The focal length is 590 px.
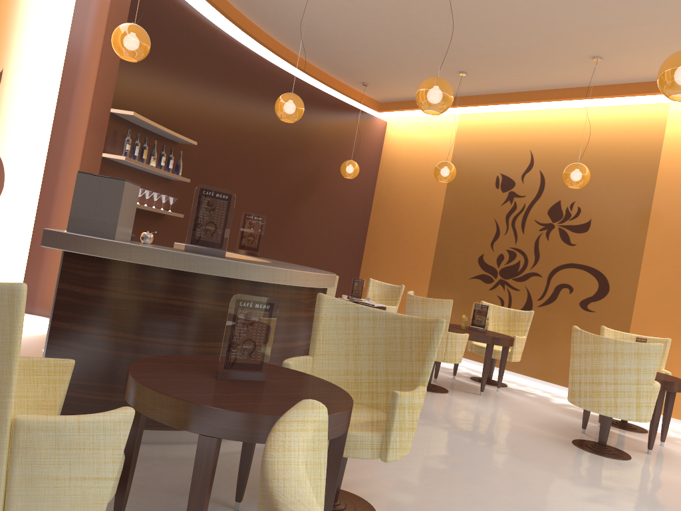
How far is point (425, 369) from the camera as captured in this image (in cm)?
293

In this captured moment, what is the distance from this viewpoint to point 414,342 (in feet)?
10.2

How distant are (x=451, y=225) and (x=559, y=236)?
5.79ft

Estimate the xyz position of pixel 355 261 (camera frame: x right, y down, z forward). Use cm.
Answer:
(26, 11, 1042)

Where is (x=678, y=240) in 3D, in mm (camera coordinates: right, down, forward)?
(4046, -179, 7070)

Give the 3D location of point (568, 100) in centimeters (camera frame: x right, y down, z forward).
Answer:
(303, -207, 786)

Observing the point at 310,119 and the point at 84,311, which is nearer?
the point at 84,311

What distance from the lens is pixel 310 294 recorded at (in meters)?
4.06

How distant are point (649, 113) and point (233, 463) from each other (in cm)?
685

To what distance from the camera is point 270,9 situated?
7.02 meters

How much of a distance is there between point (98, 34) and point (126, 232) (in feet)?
13.9

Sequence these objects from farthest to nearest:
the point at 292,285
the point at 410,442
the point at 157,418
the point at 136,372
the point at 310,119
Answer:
the point at 310,119
the point at 292,285
the point at 410,442
the point at 136,372
the point at 157,418

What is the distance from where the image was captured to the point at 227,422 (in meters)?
1.88

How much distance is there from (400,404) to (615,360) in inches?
115

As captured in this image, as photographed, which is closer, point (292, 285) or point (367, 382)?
point (367, 382)

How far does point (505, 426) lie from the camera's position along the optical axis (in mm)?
5332

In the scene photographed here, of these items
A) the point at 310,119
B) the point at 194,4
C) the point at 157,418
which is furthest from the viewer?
the point at 310,119

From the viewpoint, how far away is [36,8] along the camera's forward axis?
5576 mm

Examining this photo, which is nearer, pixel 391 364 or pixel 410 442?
pixel 410 442

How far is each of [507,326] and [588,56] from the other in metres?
3.48

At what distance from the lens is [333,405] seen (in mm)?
2186

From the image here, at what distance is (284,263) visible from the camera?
16.2 ft

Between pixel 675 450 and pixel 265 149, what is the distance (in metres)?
6.18
